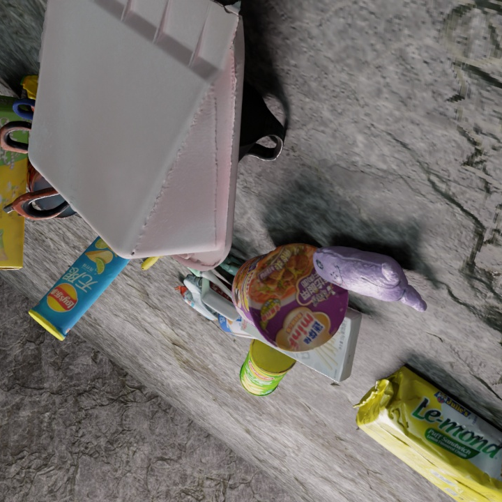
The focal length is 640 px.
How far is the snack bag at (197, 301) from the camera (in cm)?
109.2
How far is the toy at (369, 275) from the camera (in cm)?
59.8
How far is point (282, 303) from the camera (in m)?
0.644
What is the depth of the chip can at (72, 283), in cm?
104.8
